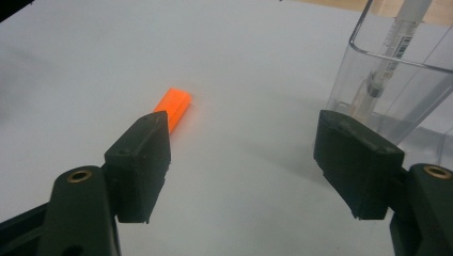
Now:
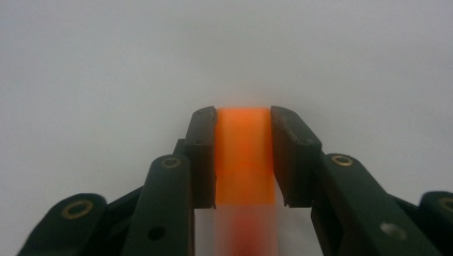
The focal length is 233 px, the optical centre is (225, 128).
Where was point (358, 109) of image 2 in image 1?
[230, 89]
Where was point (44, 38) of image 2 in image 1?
[92, 65]
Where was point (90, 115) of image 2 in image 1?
[105, 94]
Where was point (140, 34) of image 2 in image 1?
[135, 62]
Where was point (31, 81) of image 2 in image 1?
[83, 82]
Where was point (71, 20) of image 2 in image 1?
[106, 57]
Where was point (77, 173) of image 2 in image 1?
[94, 117]
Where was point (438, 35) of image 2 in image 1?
[281, 56]
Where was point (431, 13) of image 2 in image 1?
[280, 47]
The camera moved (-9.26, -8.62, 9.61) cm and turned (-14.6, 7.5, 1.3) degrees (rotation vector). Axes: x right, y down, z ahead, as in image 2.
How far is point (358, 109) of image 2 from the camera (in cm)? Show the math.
Match in image 1: (230, 89)
Lens distortion: small
Without the rotation = (230, 89) rotated by (14.6, -7.5, -1.3) degrees = (197, 23)
Shift in x = 197 - 358 = -161 px
Pixels from centre = 197 - 225 = -28 px
Depth = (focal length * move right - pixels from centre * move ahead) / shift = (233 * (-9.26) - (-28) * 9.61) / (-161) = (-2157.58 - (-269.08)) / (-161) = -1888.5 / (-161) = 11.7 cm
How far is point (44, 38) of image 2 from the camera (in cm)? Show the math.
Match in image 1: (92, 65)
Lens distortion: small
Without the rotation = (92, 65) rotated by (14.6, -7.5, -1.3) degrees = (26, -11)
Shift in y = -11 - 38 = -49 px
Pixels from centre = -11 - 128 = -139 px
Depth = (focal length * move down - pixels from centre * move ahead) / shift = (233 * (-8.62) - (-139) * 9.61) / (-49) = (-2008.46 - (-1335.79)) / (-49) = -672.67 / (-49) = 13.7 cm
